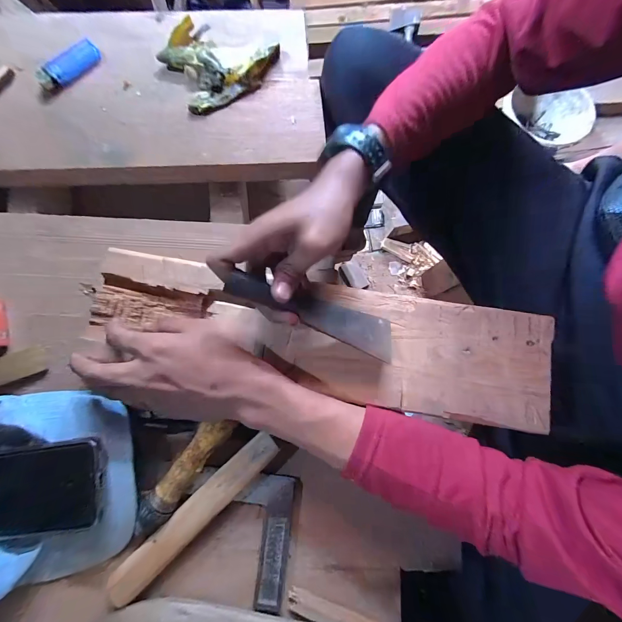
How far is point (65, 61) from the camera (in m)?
0.357
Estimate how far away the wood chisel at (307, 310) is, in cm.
26.7
